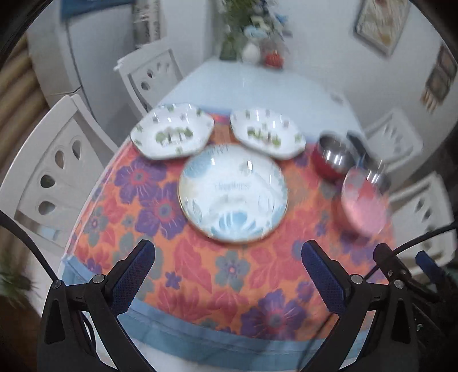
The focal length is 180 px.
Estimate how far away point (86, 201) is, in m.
0.293
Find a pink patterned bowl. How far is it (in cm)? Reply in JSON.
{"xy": [361, 208], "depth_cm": 33.5}
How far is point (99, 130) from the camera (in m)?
0.385
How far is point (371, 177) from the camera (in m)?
0.378
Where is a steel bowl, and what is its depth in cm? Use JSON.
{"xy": [329, 164], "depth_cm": 33.1}
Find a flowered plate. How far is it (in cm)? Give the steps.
Position in the image: (232, 191)
Opposite edges: (181, 173), (283, 215)
Span in pixels = √((283 - 181)² + (215 - 173)²) = 110 px
Physical span ≈ 19.7 cm
Depth = focal length × physical span / span in pixels = 180 × 19.7 / 110 = 32.2 cm
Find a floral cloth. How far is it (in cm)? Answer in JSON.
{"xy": [256, 290], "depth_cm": 25.1}
